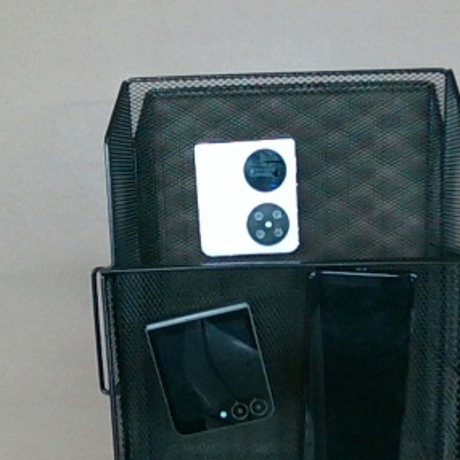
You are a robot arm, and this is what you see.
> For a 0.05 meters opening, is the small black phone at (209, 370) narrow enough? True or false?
False
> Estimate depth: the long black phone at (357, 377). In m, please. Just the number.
0.436
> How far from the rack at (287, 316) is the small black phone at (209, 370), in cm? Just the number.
6.5
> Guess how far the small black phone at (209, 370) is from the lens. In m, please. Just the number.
0.425
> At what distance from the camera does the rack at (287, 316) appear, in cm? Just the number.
43.2
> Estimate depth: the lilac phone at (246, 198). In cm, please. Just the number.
46.3
